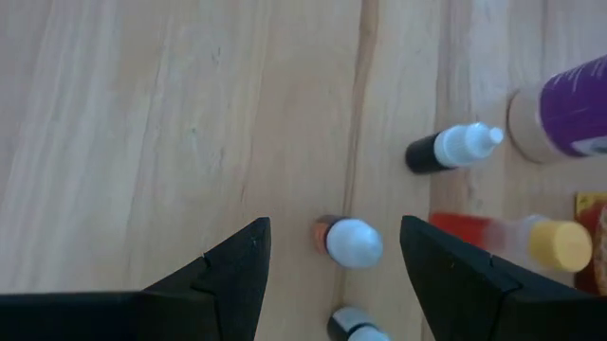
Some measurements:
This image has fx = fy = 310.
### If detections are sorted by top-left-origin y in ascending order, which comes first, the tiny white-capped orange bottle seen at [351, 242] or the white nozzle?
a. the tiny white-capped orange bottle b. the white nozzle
b.

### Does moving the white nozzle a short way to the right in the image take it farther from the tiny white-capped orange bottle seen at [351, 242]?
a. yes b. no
a.

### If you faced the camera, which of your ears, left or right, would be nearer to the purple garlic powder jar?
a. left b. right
a.

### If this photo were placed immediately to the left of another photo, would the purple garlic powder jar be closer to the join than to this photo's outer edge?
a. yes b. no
a.

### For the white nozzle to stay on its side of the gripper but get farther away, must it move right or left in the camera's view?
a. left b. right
b.

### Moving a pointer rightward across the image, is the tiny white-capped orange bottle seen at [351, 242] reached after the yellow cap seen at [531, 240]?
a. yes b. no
b.

